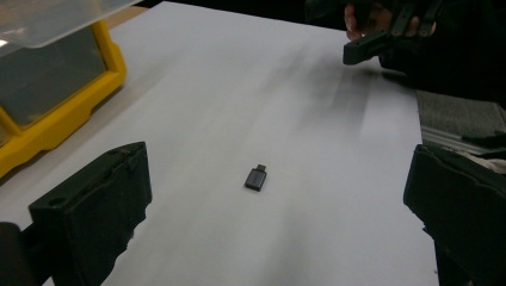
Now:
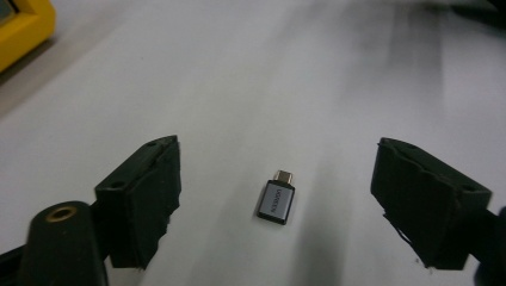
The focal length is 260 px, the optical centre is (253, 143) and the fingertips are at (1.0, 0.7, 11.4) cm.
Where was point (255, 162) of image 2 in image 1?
[245, 160]
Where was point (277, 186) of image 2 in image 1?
[257, 171]
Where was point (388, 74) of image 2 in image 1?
[330, 113]
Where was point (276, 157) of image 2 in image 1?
[257, 158]
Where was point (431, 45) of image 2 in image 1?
[361, 97]
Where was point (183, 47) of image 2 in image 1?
[204, 92]
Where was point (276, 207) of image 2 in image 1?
[255, 181]
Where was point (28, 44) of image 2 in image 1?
[110, 89]
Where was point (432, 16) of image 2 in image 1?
[367, 78]
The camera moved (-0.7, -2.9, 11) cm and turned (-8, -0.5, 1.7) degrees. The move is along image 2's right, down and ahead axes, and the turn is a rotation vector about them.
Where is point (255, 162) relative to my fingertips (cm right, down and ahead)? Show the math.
Match in image 1: (245, 160)
Lens distortion: small
Corrected for the turn = (245, 160) rotated by (8, 0.5, -1.7) degrees = (247, 124)
Parallax in y = 124 - 162 = -38 px
Pixels from centre = 124 - 143 = -19 px
Depth = (focal length * move down - pixels from centre * move ahead) / parallax = (260 * (-2.9) - (-19) * 11) / (-38) = (-754 - (-209)) / (-38) = -545 / (-38) = 14.3 cm
Right of the camera = (x - centre x) * depth / focal length = (255 - 253) * 14.3 / 260 = 0.1 cm
Down from the camera = (y - centre y) * depth / focal length = (162 - 143) * 14.3 / 260 = 1.0 cm
From the fingertips = (right, down, depth) - fingertips = (0.1, 1.0, 14.3) - (1.0, 0.7, 11.4) = (-0.9, 0.3, 2.9) cm
Between the fingers? no
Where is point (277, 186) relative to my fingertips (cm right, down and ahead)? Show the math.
Match in image 1: (257, 171)
Lens distortion: small
Corrected for the turn = (257, 171) rotated by (8, 0.5, -1.7) degrees = (260, 134)
Parallax in y = 134 - 186 = -52 px
Pixels from centre = 134 - 143 = -9 px
Depth = (focal length * move down - pixels from centre * move ahead) / parallax = (260 * (-2.9) - (-9) * 11) / (-52) = (-754 - (-99)) / (-52) = -655 / (-52) = 12.6 cm
Right of the camera = (x - centre x) * depth / focal length = (277 - 253) * 12.6 / 260 = 1.2 cm
Down from the camera = (y - centre y) * depth / focal length = (186 - 143) * 12.6 / 260 = 2.1 cm
From the fingertips = (right, down, depth) - fingertips = (1.2, 2.1, 12.6) - (1.0, 0.7, 11.4) = (0.2, 1.4, 1.2) cm
Between the fingers? maybe
